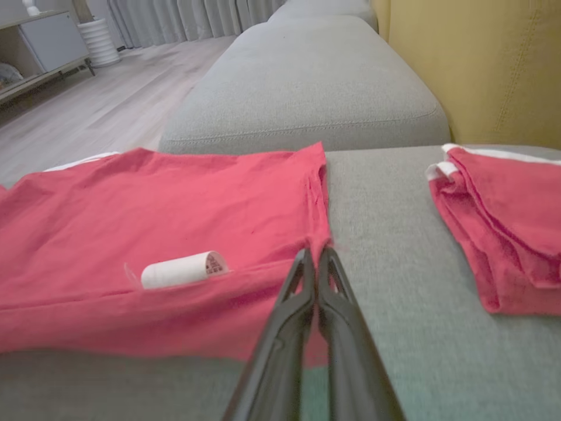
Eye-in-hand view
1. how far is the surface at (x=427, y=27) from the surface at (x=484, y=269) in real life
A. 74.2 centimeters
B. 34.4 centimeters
A
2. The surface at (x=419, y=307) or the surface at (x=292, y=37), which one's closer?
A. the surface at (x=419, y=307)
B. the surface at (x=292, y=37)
A
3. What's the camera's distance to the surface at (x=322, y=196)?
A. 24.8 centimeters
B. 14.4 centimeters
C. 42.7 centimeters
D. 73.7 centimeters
A
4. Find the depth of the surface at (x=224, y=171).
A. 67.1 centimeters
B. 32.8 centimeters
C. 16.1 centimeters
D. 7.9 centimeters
B
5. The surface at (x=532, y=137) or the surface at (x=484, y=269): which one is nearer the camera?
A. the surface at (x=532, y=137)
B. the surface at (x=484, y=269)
B
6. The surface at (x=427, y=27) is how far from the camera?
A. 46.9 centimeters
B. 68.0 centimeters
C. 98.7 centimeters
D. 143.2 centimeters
B
